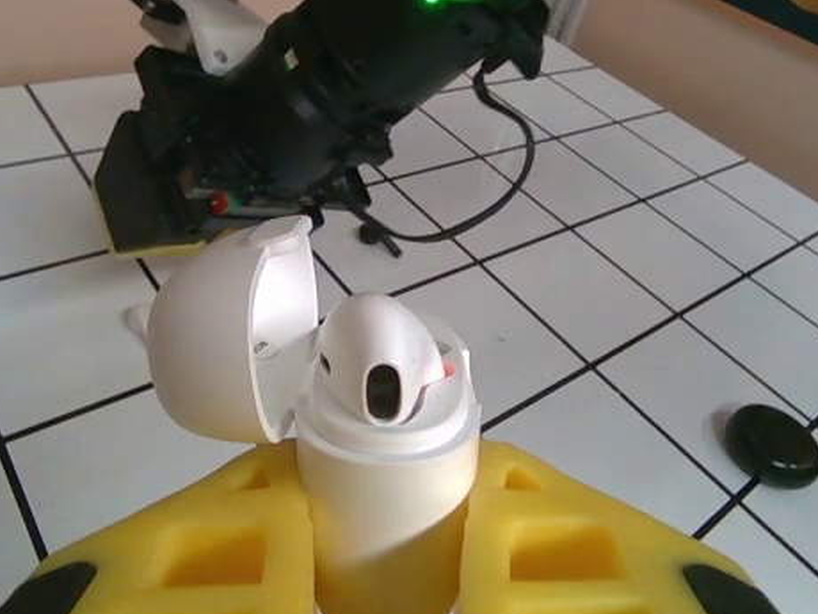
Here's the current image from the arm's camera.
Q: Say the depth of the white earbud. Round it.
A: About 0.07 m
